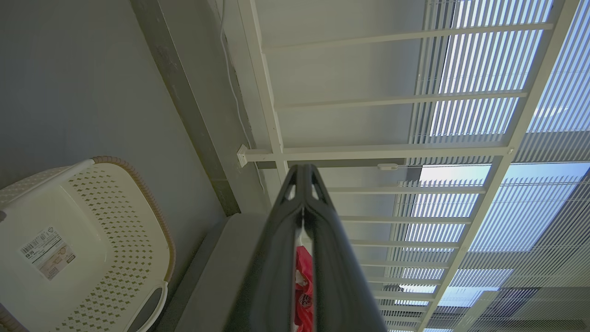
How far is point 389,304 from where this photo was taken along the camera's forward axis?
163.2 cm

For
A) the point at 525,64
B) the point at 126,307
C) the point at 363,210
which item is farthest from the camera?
the point at 363,210

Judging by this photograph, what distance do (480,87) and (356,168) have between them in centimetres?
57.7

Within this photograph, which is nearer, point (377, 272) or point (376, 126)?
point (376, 126)

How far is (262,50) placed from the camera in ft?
2.26

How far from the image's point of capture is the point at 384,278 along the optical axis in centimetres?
142.1

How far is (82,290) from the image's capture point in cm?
40.1

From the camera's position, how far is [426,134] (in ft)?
2.90

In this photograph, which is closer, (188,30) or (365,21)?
(188,30)

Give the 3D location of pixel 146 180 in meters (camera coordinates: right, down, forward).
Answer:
(-0.373, 0.057, 0.566)

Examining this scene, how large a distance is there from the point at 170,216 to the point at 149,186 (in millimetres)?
119

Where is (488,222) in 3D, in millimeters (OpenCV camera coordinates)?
(1010, 330, 1130)

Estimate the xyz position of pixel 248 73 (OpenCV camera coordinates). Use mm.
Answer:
(-194, -369, 970)

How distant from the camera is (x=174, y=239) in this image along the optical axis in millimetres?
652

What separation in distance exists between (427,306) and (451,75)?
160.9 cm

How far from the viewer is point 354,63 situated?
2.943ft

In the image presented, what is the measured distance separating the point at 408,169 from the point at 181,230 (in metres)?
0.91

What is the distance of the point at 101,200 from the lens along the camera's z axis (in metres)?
0.41

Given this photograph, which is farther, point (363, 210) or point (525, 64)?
point (363, 210)

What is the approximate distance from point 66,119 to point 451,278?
180.8 centimetres

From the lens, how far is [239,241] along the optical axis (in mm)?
676

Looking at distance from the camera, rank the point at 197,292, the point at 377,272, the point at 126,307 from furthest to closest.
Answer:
the point at 377,272
the point at 197,292
the point at 126,307

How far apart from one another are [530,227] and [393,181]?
0.80 metres
